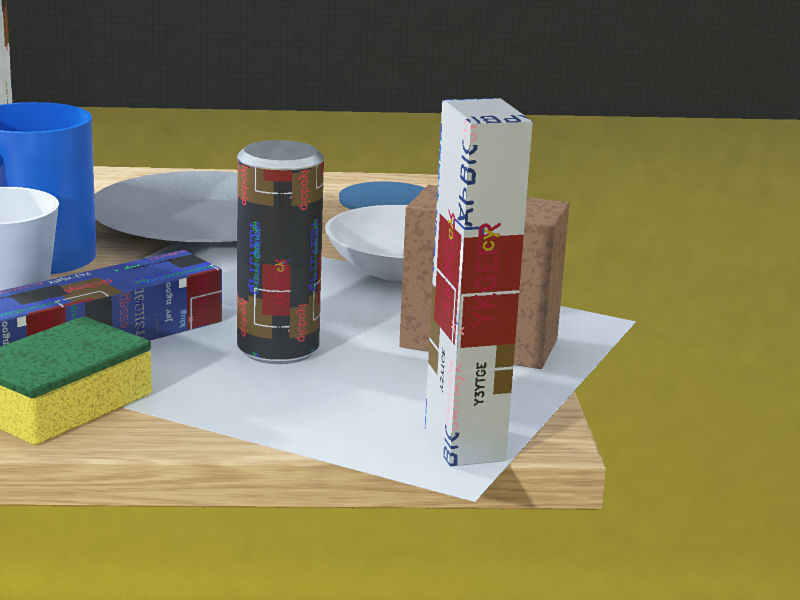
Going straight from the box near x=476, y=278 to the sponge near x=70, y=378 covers 23.6 cm.
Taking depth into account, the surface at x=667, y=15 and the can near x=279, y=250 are 342.0 cm apart.
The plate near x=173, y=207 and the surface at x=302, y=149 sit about 32.2 cm from each other.
